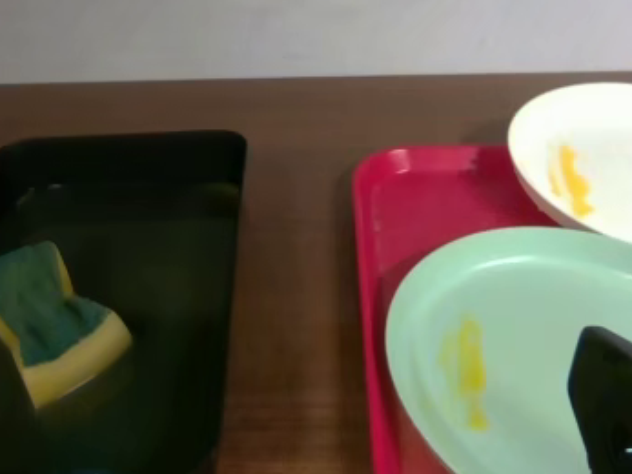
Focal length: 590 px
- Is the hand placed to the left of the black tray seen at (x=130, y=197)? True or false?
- False
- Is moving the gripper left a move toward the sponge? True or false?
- True
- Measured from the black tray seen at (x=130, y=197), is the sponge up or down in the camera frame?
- Down
